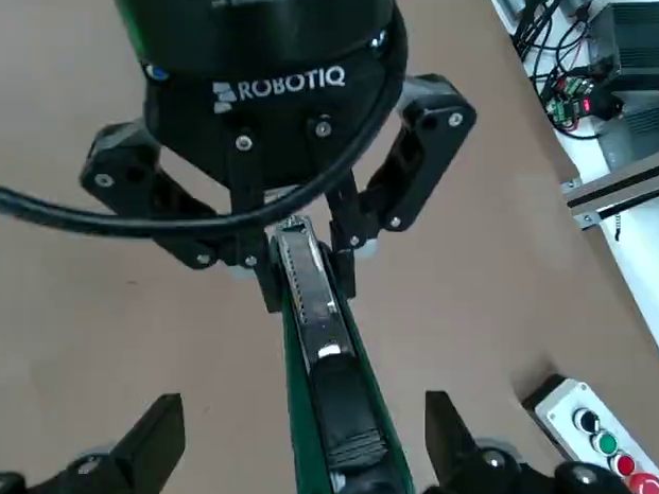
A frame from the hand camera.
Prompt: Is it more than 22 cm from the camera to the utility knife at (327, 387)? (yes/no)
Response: No

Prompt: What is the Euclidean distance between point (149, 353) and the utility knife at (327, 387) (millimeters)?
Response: I'd say 534 mm.

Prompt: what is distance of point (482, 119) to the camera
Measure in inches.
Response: That's 25.7 in.

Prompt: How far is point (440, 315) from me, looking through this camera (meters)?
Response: That's 0.603 m.

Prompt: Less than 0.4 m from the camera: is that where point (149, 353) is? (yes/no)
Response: No

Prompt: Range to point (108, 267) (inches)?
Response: 23.4 in or so.

